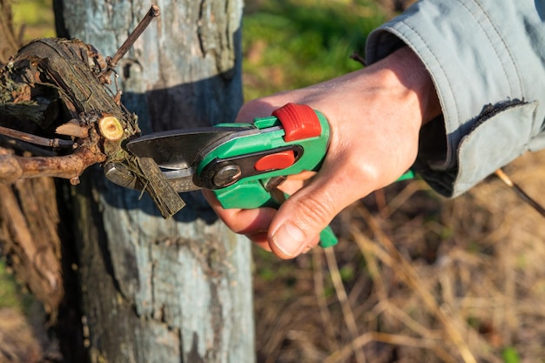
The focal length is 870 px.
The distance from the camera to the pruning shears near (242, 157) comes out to 54 cm.
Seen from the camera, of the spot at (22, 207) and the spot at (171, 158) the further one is the spot at (22, 207).
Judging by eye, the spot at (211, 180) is 54 cm from the camera.
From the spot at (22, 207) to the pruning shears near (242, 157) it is 24 cm.
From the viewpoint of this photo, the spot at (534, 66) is 60 cm away.
